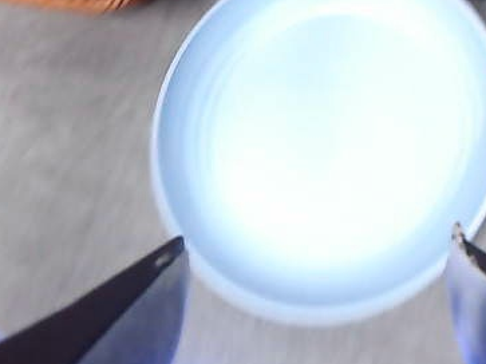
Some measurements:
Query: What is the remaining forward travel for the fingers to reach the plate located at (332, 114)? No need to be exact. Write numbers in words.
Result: Twenty-one centimetres.
